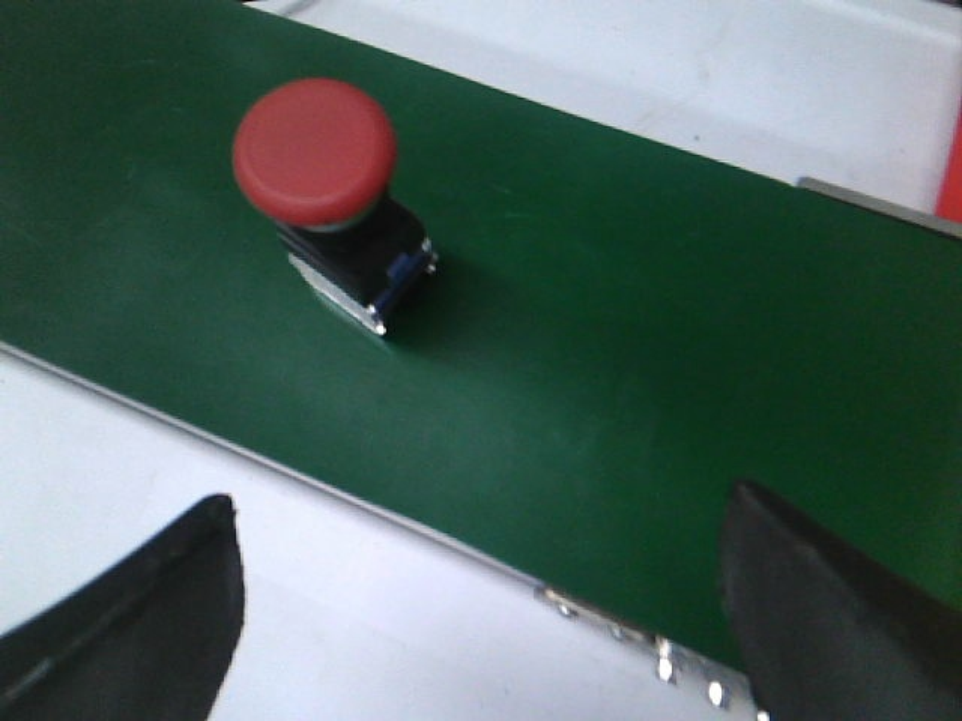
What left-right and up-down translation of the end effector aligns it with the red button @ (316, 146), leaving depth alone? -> 39 mm to the left, 54 mm up
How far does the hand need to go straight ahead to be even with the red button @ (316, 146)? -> Approximately 73 mm
